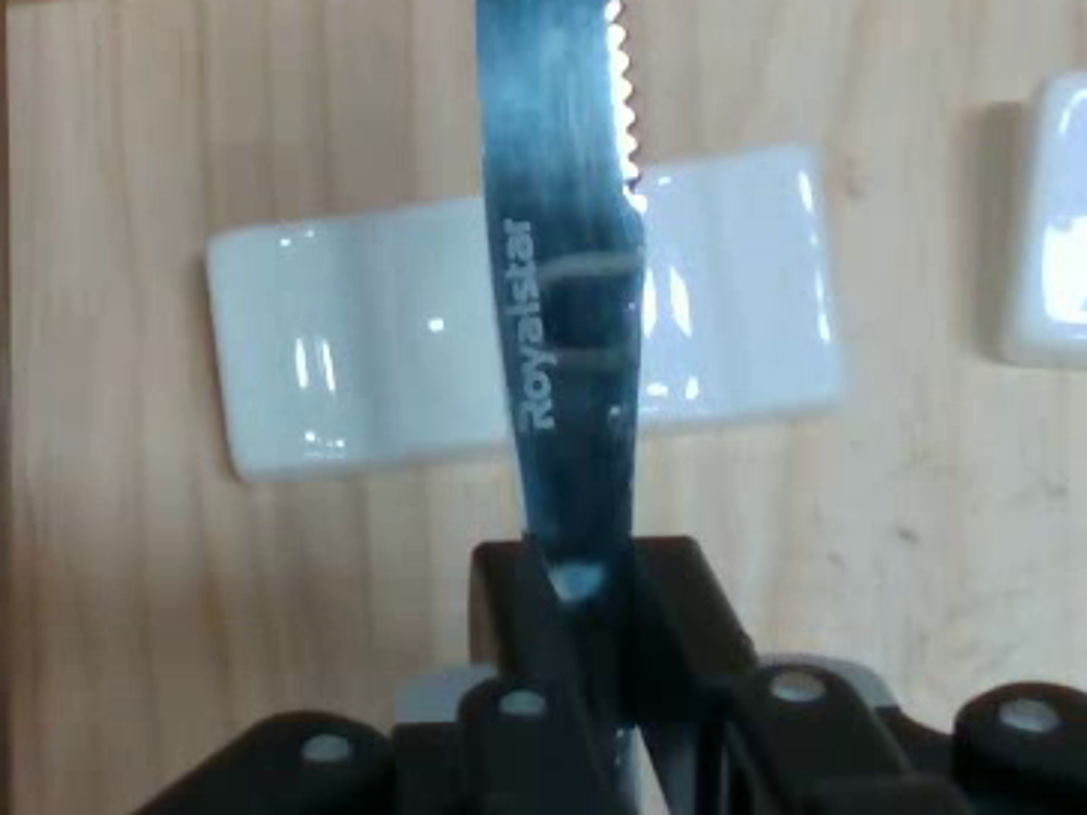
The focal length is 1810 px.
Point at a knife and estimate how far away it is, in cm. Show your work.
Location: (555, 91)
Edge pixels: (482, 170), (634, 157)
Size in the image = sqrt((634 - 482)^2 + (170 - 157)^2) = 153 px
True size ≈ 1.5 cm
Distance from the camera = focal length * true size / size in the image = 1810 * 1.5 / 153 = 17.7 cm
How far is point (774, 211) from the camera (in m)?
0.284
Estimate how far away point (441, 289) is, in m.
0.294
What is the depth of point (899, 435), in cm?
29.0
